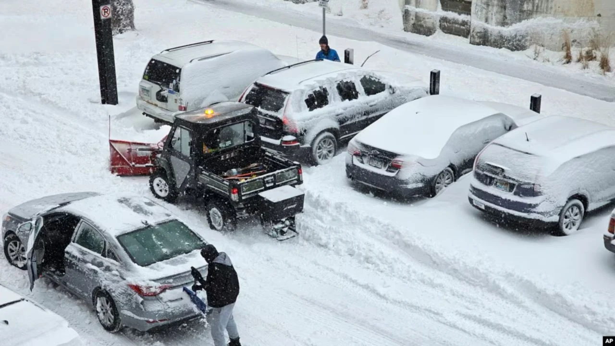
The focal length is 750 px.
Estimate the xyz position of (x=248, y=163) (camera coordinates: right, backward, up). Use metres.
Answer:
(-0.95, -12.22, 0.16)

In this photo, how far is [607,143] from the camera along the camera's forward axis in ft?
37.2

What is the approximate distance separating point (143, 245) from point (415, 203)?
479 cm

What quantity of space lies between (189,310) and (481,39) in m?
15.1

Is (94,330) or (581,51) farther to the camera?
(581,51)

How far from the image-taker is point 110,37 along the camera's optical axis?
1730cm

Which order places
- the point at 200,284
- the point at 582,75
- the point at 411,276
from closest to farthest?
the point at 200,284 < the point at 411,276 < the point at 582,75

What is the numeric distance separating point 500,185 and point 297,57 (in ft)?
33.6

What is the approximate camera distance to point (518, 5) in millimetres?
20266

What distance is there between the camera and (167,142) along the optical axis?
40.4ft

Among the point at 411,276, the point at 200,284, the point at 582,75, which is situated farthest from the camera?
the point at 582,75

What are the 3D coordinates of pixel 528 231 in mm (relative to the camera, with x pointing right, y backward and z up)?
(3245, -11094, -865)

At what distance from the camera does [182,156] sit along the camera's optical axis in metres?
12.0

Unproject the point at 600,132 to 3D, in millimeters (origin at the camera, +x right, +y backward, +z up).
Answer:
(4574, -11789, 634)

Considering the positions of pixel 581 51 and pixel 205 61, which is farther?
pixel 581 51

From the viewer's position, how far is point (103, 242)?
9.23 meters

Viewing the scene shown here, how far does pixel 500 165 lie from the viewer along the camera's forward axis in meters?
11.0

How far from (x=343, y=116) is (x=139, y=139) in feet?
12.8

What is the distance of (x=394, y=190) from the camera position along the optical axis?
39.4ft

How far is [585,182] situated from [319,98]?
514cm

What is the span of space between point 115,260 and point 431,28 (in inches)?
631

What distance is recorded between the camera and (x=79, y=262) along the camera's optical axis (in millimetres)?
9391

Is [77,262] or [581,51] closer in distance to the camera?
[77,262]
